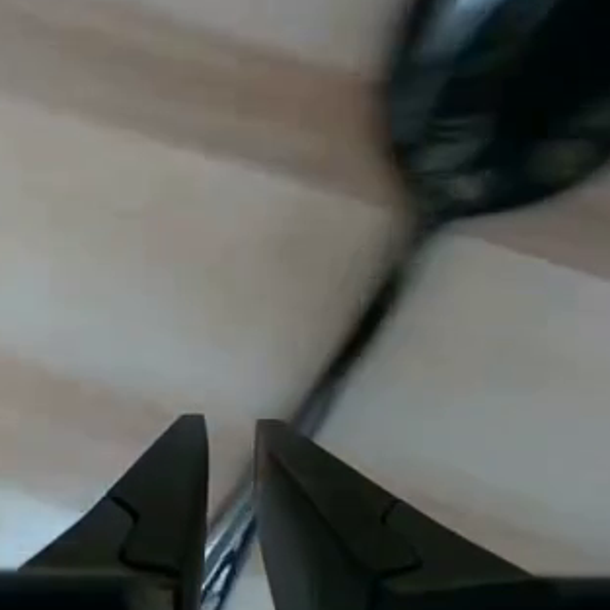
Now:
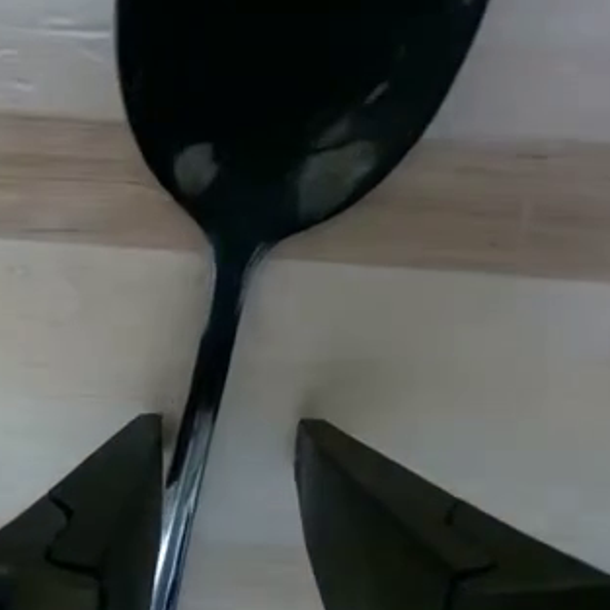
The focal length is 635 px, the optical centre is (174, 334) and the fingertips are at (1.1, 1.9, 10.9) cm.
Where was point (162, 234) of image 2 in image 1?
[363, 186]
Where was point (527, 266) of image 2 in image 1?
out of view
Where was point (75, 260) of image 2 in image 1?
[283, 192]
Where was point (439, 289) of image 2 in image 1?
[584, 291]
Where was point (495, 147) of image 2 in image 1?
out of view
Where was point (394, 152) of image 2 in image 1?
[598, 159]
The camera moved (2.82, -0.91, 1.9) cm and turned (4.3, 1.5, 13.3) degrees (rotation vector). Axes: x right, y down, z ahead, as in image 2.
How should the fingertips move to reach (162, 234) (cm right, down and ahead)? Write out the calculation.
Same point in image 1: (363, 186)
Lens distortion: small
Without the rotation = (363, 186) rotated by (-4.3, -1.5, -13.3) degrees = (310, 199)
Disparity in x = 310 − 162 = 148 px
Pixels from centre = 310 − 174 = 136 px
Depth = (focal length × move right − pixels from centre × move ahead) ÷ disparity = (635 × 2.82 − 136 × 1.9) ÷ 148 = (1790.7 − 258.4) ÷ 148 = 1532.3 ÷ 148 = 10.4 cm
Right of the camera = (x − centre x) × depth ÷ focal length = (162 − 174) × 10.4 ÷ 635 = -0.2 cm
Down from the camera = (y − centre y) × depth ÷ focal length = (234 − 334) × 10.4 ÷ 635 = -1.6 cm
Offset = (right, down, depth) − fingertips = (-0.2, -1.6, 10.4) − (1.1, 1.9, 10.9) = (-1.3, -3.5, -0.5) cm
Between the fingers? no
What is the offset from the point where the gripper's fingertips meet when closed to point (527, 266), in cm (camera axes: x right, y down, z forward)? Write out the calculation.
Same point in image 1: out of view, so can't triangulate
Depth by eye ≈ 9.9 cm
Right of the camera = (x − centre x) × depth ÷ focal length = (527 − 174) × 9.9 ÷ 635 = 5.5 cm
Down from the camera = (y − centre y) × depth ÷ focal length = (266 − 334) × 9.9 ÷ 635 = -1.1 cm
Offset = (right, down, depth) − fingertips = (5.5, -1.1, 9.9) − (1.1, 1.9, 10.9) = (4.4, -3.0, -1.0) cm
Between the fingers? no
